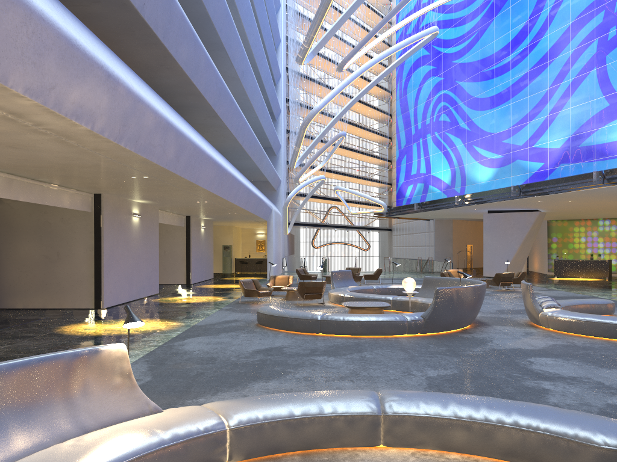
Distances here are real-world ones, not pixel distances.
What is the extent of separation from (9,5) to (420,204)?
30886 mm

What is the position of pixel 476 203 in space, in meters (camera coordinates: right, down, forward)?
(9.32, -2.54, 29.67)

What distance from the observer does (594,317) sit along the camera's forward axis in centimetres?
1053

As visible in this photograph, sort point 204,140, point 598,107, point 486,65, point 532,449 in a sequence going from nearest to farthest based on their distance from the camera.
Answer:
point 532,449
point 204,140
point 598,107
point 486,65

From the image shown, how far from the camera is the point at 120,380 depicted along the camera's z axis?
14.5 ft

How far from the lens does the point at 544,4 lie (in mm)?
25491

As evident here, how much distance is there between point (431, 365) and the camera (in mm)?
8111

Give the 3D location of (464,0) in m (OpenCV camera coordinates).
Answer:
(9.40, -14.96, 32.12)

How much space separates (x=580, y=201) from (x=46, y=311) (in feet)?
79.9

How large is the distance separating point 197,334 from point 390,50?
18.6 meters

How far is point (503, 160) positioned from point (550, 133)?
3615 millimetres

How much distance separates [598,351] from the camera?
9.16 meters

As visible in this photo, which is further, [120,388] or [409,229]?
[409,229]

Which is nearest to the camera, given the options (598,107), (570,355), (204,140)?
(570,355)

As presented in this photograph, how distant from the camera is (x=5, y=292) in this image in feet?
52.2

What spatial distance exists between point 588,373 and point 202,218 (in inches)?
933

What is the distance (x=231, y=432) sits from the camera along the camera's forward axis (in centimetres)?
431

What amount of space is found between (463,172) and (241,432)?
30.3m

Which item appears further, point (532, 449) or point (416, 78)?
point (416, 78)

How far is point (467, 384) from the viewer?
696 cm

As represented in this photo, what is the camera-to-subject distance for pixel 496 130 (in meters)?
29.1

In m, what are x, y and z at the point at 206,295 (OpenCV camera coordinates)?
(-3.87, 1.77, 20.36)

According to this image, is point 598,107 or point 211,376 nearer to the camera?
point 211,376
